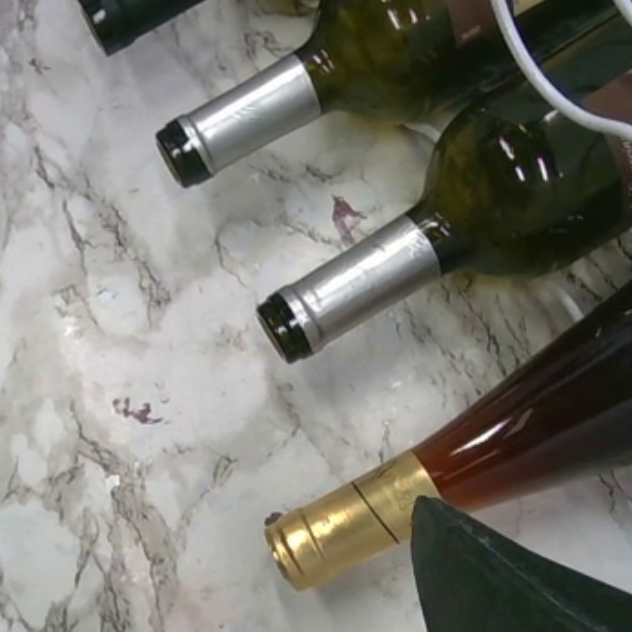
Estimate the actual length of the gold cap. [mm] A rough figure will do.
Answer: 62 millimetres.
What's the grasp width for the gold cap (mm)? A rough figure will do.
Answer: 27 millimetres.
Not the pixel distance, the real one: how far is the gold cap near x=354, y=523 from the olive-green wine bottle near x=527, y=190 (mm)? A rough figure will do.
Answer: 136 millimetres.
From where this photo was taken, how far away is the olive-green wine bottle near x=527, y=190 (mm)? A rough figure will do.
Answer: 257 millimetres.
